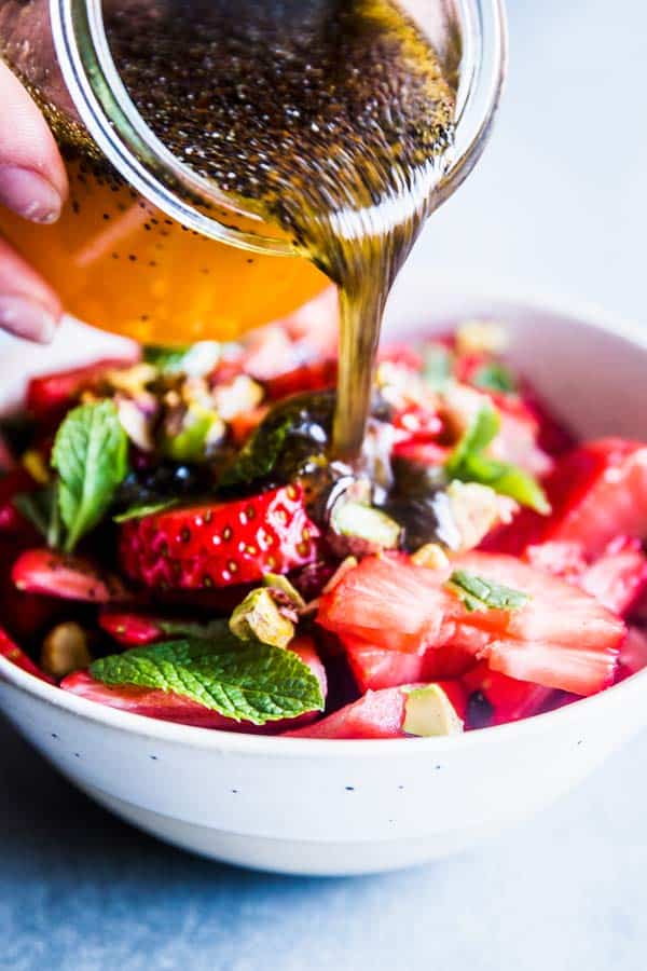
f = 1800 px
Let me check the distance from the chopped pistachio at (478, 510) to the green mint leaf at (221, 675). Roughly 2.2 inches.
Depth reading at the chopped pistachio at (478, 510)? It's 11.6 inches away.
Estimate the distance from the camera to the green mint leaf at (221, 675). Its depth is about 10.4 inches.
What's the z-distance of point (115, 484) from the camera? Depth: 12.0 inches.
Guess how far point (473, 466) is from the lens. Its depth is about 12.2 inches.
Tell me the distance between the camera and point (471, 549). Somewhere near 11.6 inches.
What is the depth value of point (233, 175)? Roughly 10.6 inches.
